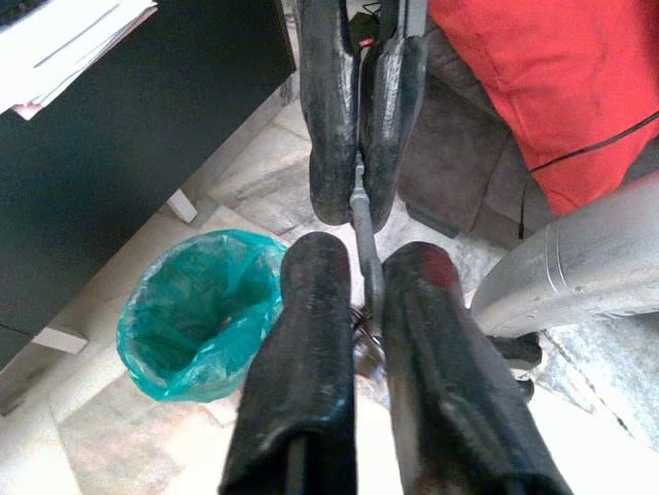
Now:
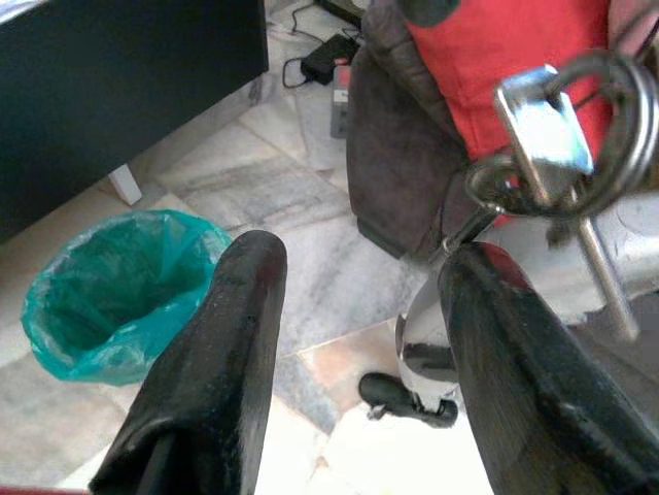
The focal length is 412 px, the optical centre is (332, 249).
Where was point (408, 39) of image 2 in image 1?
[434, 28]
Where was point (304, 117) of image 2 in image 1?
hidden
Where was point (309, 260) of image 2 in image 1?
hidden
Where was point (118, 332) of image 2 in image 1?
[200, 352]
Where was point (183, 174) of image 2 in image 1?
[231, 185]
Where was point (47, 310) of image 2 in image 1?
[137, 339]
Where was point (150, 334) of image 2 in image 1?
[228, 350]
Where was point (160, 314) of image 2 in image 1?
[233, 329]
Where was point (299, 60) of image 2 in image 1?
hidden
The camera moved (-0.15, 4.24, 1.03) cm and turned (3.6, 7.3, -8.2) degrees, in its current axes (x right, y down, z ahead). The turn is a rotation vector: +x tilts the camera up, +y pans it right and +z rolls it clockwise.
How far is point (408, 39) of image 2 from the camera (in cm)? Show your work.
Match in image 1: (434, 28)
Lens distortion: small
Corrected for the turn = (434, 28) rotated by (-3.6, -7.3, 8.2) degrees = (404, 78)
Shift in y = 78 - 39 = 39 px
Pixels from centre = 78 - 249 = -171 px
Depth = (focal length · move down - pixels from centre · move ahead) / shift = (412 · 4.24 - (-171) · 1.03) / 39 = (1746.88 - (-176.13)) / 39 = 1923.01 / 39 = 49.3 cm
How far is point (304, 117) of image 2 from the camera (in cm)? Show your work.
Match in image 1: hidden, so can't triangulate
Depth by eye ≈ 113.9 cm
